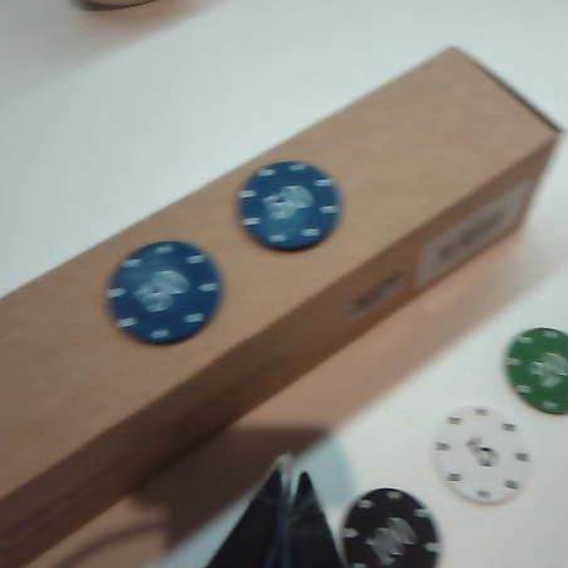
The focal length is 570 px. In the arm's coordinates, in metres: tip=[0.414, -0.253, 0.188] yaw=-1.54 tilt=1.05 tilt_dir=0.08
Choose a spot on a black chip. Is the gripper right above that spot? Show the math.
Black chip: at (393, 526)
Going straight down, the gripper lands at: (342, 563)
Gap right in the image ≈ 0.020 m
Gap up in the image ≈ 0.013 m
Image right, in the arm's axes = (cos(yaw), sin(yaw)) = (cos(-1.54), sin(-1.54)) = (0.031, -1.000)
Image up, in the arm's axes = (-sin(yaw), cos(yaw)) = (1.000, 0.031)
Move = gap right × image right + gap up × image up = 0.020 × (0.031, -1.000) + 0.013 × (1.000, 0.031) = (0.014, -0.020) m
Target = tip + move = (0.414, -0.253) + (0.014, -0.020) = (0.428, -0.273) m
Distance to move = √(0.014² + (-0.020)²) = 0.024 m
Lined up (within 0.02 m)? 0.024 ≥ 0.02, so no
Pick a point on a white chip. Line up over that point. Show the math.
White chip: at (480, 452)
Going straight down, the gripper lands at: (342, 563)
Gap right in the image ≈ 0.056 m
Gap up in the image ≈ 0.042 m
Image right, in the arm's axes = (cos(yaw), sin(yaw)) = (cos(-1.54), sin(-1.54)) = (0.031, -1.000)
Image up, in the arm's axes = (-sin(yaw), cos(yaw)) = (1.000, 0.031)
Move = gap right × image right + gap up × image up = 0.056 × (0.031, -1.000) + 0.042 × (1.000, 0.031) = (0.044, -0.055) m
Target = tip + move = (0.414, -0.253) + (0.044, -0.055) = (0.458, -0.308) m
Distance to move = √(0.044² + (-0.055)²) = 0.070 m
Lined up before moving (within 0.02 m)? 0.070 ≥ 0.02, so no
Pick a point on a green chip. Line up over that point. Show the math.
Green chip: at (549, 367)
Going straight down, the gripper lands at: (342, 563)
Gap right in the image ≈ 0.090 m
Gap up in the image ≈ 0.079 m
Image right, in the arm's axes = (cos(yaw), sin(yaw)) = (cos(-1.54), sin(-1.54)) = (0.031, -1.000)
Image up, in the arm's axes = (-sin(yaw), cos(yaw)) = (1.000, 0.031)
Move = gap right × image right + gap up × image up = 0.090 × (0.031, -1.000) + 0.079 × (1.000, 0.031) = (0.082, -0.088) m
Target = tip + move = (0.414, -0.253) + (0.082, -0.088) = (0.496, -0.341) m
Distance to move = √(0.082² + (-0.088)²) = 0.120 m
Lined up before moving (within 0.02 m)? 0.120 ≥ 0.02, so no
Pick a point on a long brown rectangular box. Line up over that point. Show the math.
Long brown rectangular box: at (422, 128)
Going straight down, the gripper lands at: (342, 563)
Gap right in the image ≈ 0.034 m
Gap up in the image ≈ 0.153 m
Image right, in the arm's axes = (cos(yaw), sin(yaw)) = (cos(-1.54), sin(-1.54)) = (0.031, -1.000)
Image up, in the arm's axes = (-sin(yaw), cos(yaw)) = (1.000, 0.031)
Move = gap right × image right + gap up × image up = 0.034 × (0.031, -1.000) + 0.153 × (1.000, 0.031) = (0.154, -0.029) m
Target = tip + move = (0.414, -0.253) + (0.154, -0.029) = (0.568, -0.282) m
Distance to move = √(0.154² + (-0.029)²) = 0.157 m
Lined up before moving (within 0.02 m)? 0.157 ≥ 0.02, so no
